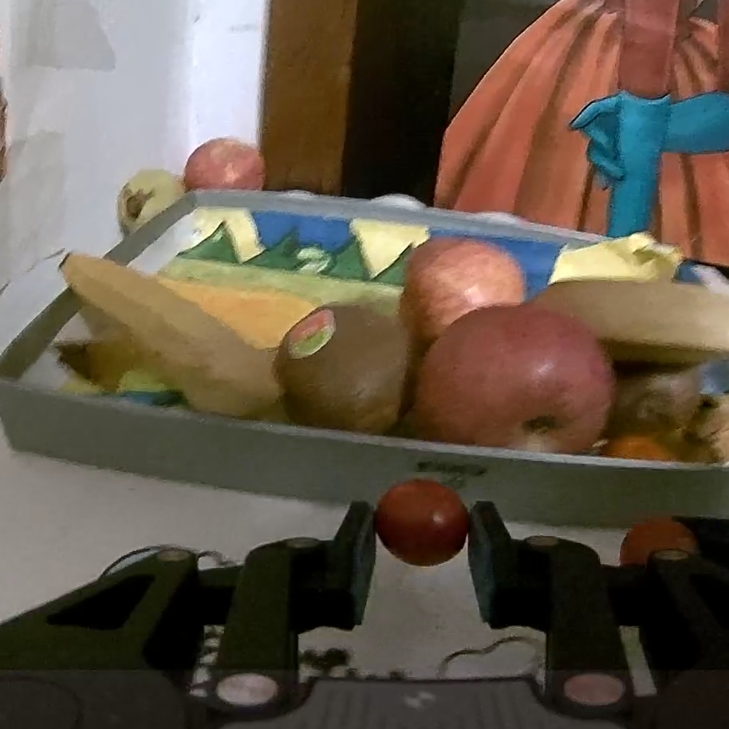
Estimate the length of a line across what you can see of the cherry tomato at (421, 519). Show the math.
Real size ≈ 2.3 cm
Opposite edges: (421, 479), (421, 565)
Apparent size = 565 − 479 = 86 px
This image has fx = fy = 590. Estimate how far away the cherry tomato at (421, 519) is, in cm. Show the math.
Distance = focal length × real size ÷ apparent size = 590 × 2.3 ÷ 86 = 15.8 cm
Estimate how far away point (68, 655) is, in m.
0.059
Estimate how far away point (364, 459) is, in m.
0.193
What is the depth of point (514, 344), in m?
0.192
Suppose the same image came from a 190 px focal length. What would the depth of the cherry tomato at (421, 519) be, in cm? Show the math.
Distance = focal length × real size ÷ apparent size = 190 × 2.3 ÷ 86 = 5.1 cm
